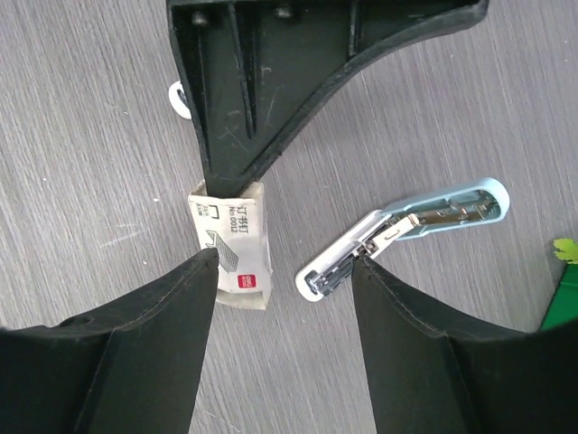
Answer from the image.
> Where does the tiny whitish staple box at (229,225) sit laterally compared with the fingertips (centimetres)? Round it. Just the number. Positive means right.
-2
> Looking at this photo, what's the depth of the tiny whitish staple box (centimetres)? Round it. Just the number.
15
